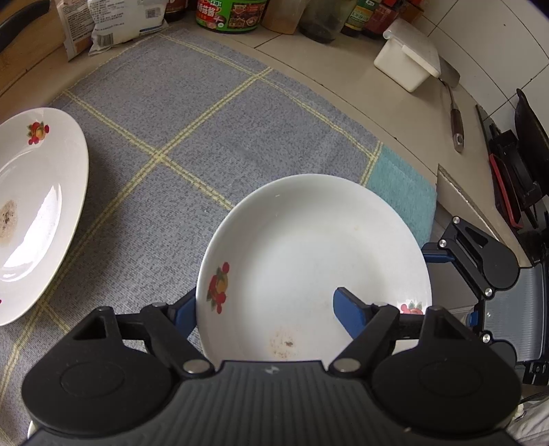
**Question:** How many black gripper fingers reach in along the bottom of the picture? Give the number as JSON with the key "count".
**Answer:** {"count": 2}

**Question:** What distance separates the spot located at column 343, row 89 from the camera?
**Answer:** 28.5 cm

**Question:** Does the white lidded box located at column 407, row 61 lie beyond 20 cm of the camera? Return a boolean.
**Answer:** True

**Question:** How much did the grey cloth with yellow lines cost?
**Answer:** I can't tell the cloth's price from a photo.

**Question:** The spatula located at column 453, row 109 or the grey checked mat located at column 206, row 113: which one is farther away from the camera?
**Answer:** The spatula

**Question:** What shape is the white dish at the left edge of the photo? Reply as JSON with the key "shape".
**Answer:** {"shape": "oval"}

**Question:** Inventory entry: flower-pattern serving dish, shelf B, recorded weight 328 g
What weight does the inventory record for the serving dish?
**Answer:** 328 g

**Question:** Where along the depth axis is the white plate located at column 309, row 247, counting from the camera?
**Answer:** 17.5 cm

